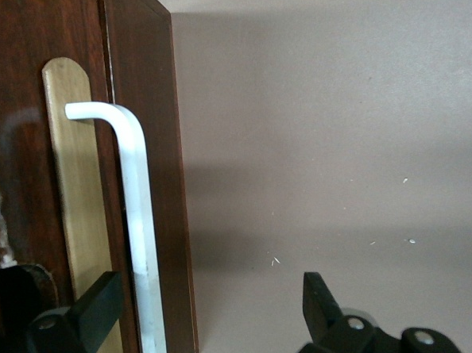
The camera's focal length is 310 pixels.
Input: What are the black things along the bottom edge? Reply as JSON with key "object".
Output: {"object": "gripper fingers"}
Input: How far off is the white bar handle seen at 138,217 from whoever took this picture? Use cm. Tell me briefly.
Output: Somewhere near 13.9cm.
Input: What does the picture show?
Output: A pale bar handle on a light wood strip is fixed to dark brown wood beside a plain greyish wall, with black gripper parts at the bottom.
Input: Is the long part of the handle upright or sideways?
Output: It is roughly upright, leaning slightly.
